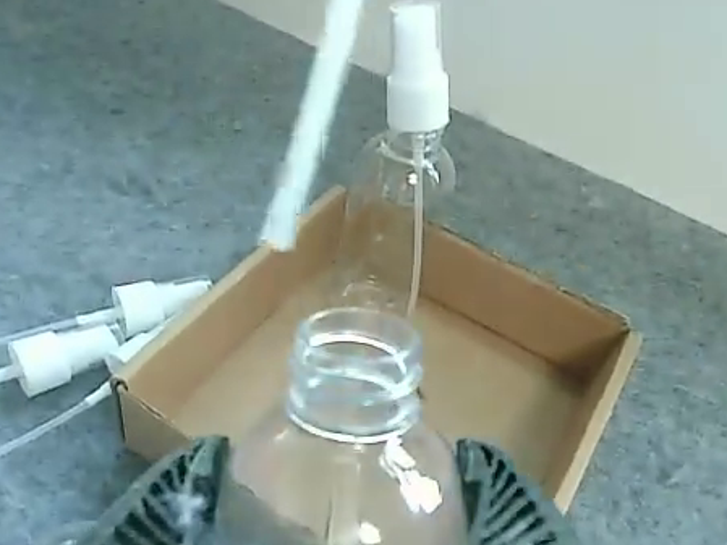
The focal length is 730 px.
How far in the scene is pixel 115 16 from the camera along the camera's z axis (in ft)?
1.684

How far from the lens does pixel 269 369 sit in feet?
1.023

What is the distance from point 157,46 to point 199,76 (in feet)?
0.145

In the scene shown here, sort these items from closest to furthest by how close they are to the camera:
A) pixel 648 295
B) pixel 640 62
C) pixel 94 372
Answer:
pixel 94 372, pixel 648 295, pixel 640 62

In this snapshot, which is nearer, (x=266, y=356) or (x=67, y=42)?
(x=266, y=356)

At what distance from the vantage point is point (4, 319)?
0.313 meters

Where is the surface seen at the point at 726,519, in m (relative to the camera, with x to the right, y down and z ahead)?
(0.149, 0.102, 0.294)

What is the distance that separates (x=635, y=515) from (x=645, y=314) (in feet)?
0.399

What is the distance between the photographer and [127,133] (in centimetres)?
42.0

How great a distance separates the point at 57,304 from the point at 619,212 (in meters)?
0.315

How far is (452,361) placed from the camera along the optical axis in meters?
0.332

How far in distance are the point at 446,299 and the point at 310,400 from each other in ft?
0.816

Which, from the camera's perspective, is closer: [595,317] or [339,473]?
[339,473]

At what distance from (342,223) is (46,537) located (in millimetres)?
186

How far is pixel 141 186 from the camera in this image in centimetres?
38.9

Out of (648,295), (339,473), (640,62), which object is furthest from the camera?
(640,62)

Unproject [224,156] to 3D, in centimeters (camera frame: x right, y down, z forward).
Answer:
(-7.9, -6.6, 41.9)

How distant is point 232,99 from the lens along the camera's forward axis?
1.517ft

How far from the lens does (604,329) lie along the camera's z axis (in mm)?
313

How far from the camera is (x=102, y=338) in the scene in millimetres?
295

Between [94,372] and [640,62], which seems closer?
[94,372]

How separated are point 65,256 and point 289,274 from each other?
10.8 cm

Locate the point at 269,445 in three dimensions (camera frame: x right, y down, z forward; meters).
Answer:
(-0.014, 0.026, 0.110)
